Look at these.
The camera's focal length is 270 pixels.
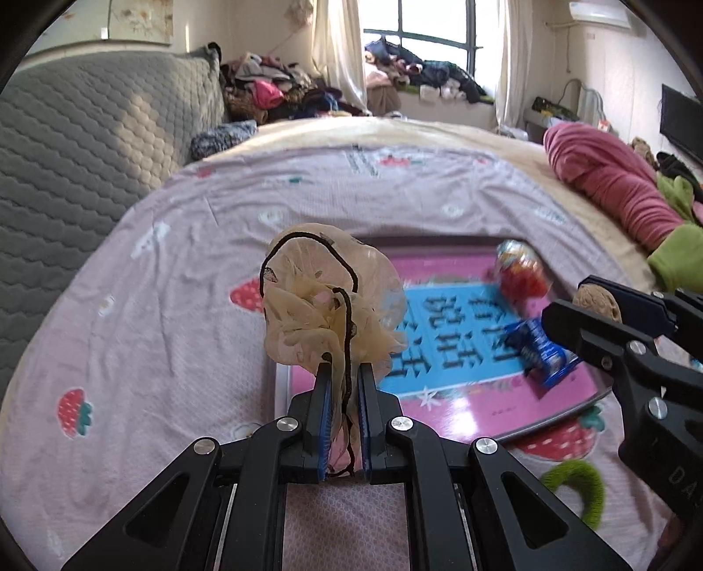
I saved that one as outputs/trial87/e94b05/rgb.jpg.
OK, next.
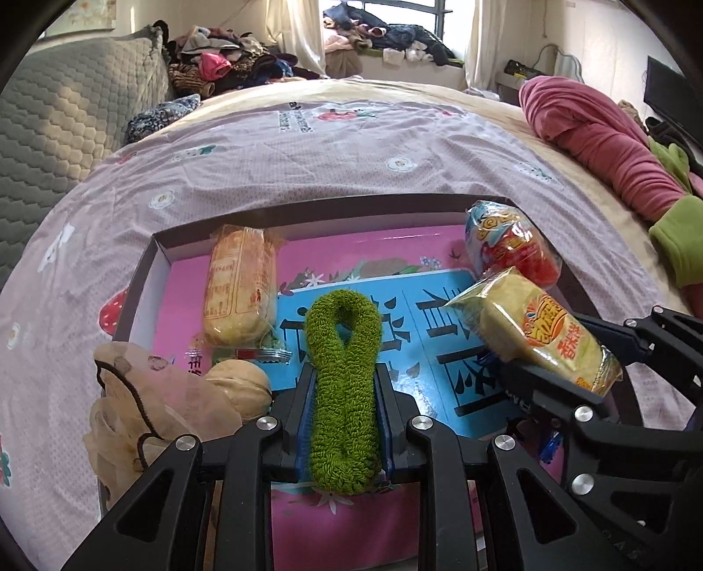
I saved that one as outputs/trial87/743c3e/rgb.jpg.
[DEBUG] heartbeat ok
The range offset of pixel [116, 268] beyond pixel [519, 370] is 8.5 centimetres.
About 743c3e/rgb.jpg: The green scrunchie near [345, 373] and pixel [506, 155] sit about 43.9 centimetres from each other.
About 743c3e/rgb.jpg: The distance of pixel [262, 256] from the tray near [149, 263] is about 9.2 centimetres.
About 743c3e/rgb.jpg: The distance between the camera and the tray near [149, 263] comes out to 15.7 centimetres.
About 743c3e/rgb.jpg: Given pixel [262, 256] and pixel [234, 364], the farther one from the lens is pixel [262, 256].
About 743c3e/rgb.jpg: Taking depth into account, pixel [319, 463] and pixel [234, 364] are 5.9 centimetres apart.
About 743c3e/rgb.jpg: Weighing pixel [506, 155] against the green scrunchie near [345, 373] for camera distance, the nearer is the green scrunchie near [345, 373].
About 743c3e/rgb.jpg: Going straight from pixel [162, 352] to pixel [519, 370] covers 19.6 centimetres.
